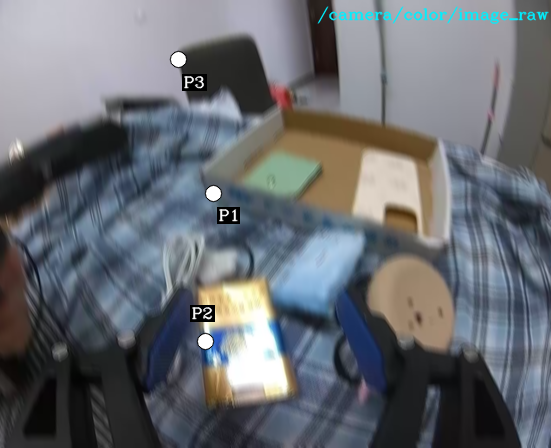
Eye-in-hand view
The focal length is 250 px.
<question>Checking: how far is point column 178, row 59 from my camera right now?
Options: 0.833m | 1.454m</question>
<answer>0.833m</answer>
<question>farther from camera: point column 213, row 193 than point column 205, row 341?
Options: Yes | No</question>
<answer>Yes</answer>
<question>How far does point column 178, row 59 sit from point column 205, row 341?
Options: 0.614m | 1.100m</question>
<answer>1.100m</answer>
